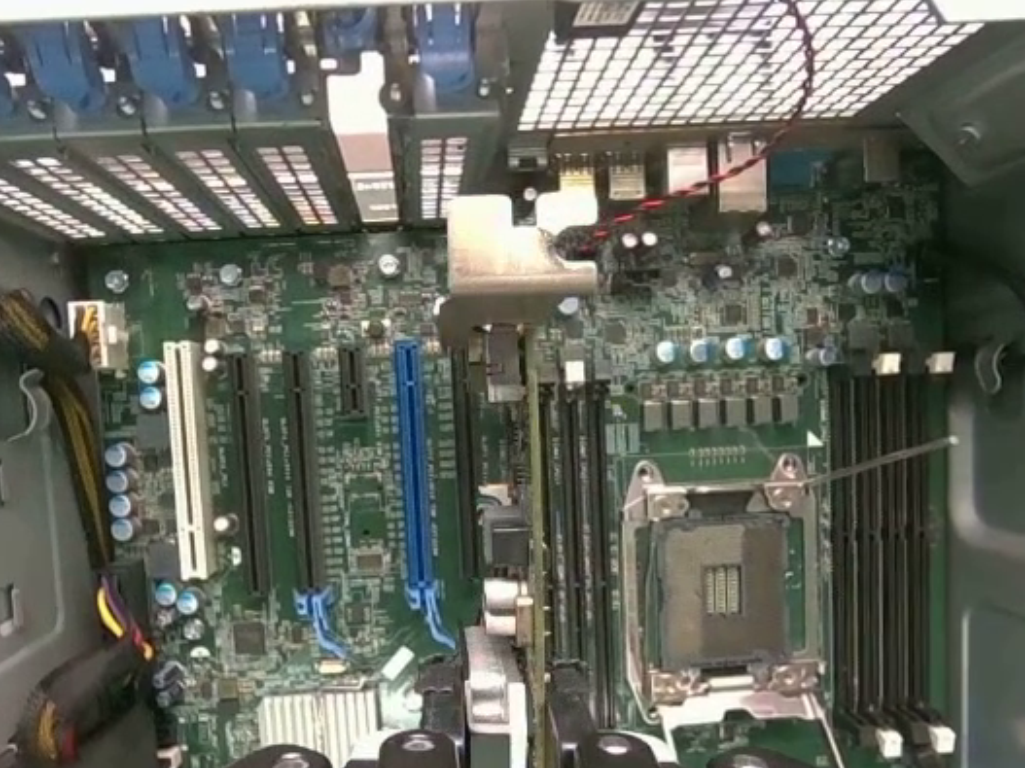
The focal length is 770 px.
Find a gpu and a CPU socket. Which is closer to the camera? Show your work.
Gpu: pixel (496, 739), depth ≈ 12.3 cm
CPU socket: pixel (718, 582), depth ≈ 29.3 cm
Compare the depths: 12.3 < 29.3
Answer: gpu
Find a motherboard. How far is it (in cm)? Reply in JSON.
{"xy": [339, 525], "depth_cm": 28.8}
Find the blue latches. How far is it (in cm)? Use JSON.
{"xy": [168, 63], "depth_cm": 16.0}
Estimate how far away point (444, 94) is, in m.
0.17
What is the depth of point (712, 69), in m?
0.21
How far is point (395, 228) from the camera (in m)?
0.28
